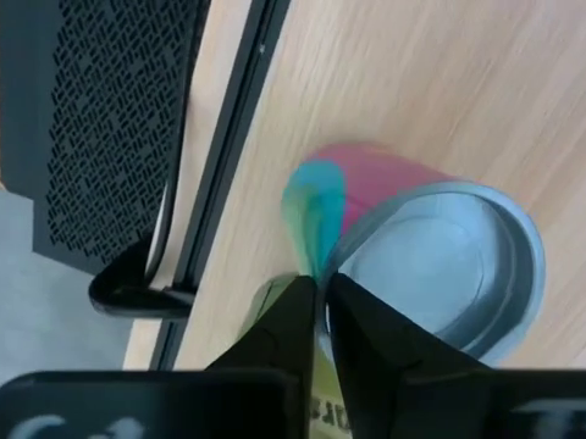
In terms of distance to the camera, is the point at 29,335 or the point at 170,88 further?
the point at 29,335

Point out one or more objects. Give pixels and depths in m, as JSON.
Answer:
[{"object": "pink can", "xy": [426, 249], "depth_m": 0.123}]

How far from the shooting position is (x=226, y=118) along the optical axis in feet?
0.66

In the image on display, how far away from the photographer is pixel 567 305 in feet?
0.64

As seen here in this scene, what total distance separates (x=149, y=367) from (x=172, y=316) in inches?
2.81

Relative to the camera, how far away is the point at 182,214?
0.23 meters

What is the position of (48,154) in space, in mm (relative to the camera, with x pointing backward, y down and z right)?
(-570, -96, -361)

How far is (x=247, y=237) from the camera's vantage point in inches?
8.17

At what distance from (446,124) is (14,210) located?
1.60 m

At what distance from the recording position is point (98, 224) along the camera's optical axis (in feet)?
1.98

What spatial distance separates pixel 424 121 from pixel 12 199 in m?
1.58

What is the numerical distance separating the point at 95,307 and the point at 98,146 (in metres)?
0.37

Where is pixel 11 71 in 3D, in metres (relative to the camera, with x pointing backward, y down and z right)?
(-1.126, -0.433, -0.822)

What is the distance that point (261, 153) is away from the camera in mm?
189

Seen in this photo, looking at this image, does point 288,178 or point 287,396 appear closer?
point 287,396

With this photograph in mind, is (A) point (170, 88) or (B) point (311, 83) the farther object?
(A) point (170, 88)

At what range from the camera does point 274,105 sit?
0.18 meters

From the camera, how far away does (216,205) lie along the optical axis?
8.47 inches
